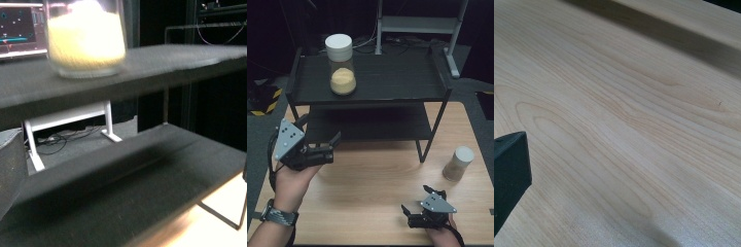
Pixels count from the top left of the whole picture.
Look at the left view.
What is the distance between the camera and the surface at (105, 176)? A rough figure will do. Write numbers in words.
four hundred seventy-seven millimetres
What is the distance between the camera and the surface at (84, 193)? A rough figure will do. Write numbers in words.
four hundred thirty millimetres
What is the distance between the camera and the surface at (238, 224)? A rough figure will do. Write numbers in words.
three hundred sixty-six millimetres
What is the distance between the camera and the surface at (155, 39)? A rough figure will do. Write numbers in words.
one thousand five hundred thirty millimetres
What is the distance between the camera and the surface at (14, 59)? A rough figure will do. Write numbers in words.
one thousand nine hundred ten millimetres
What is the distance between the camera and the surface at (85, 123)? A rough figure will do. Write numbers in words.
two thousand three hundred fifty millimetres
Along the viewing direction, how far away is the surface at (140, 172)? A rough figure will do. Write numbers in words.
four hundred ninety-two millimetres
